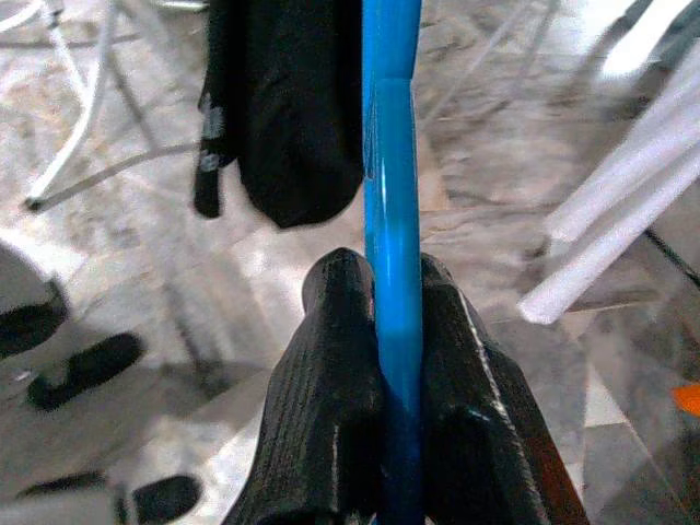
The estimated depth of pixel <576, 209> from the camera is 73 cm.
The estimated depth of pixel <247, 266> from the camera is 89 cm.
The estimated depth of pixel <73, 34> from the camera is 106 cm.
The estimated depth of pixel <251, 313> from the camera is 85 cm.
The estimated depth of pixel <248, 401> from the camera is 77 cm.
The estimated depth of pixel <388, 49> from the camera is 7 cm.
